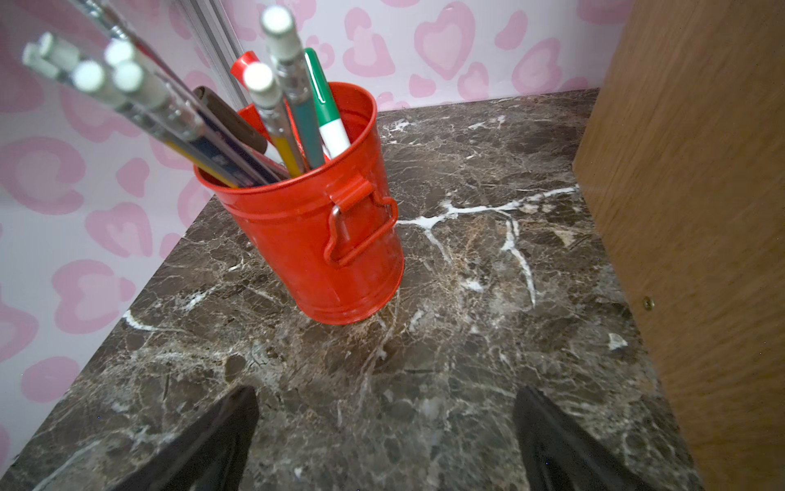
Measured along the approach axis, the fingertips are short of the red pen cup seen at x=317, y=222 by 0.051 meters.
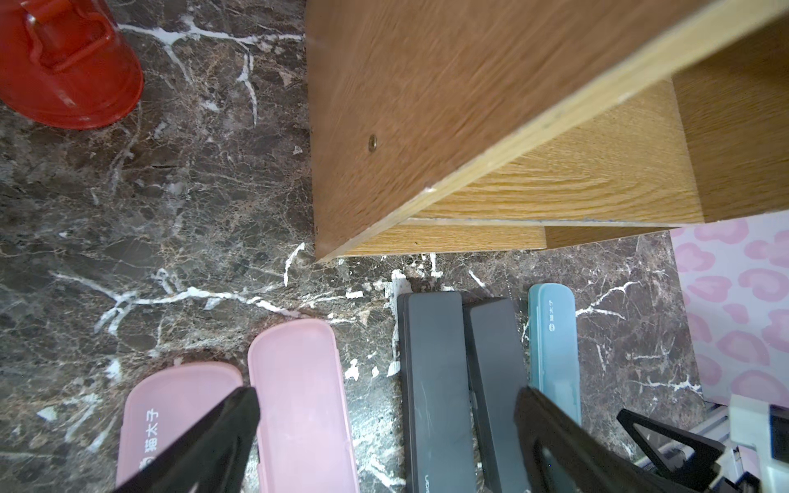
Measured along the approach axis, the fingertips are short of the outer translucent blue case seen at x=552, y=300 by 0.240 meters.
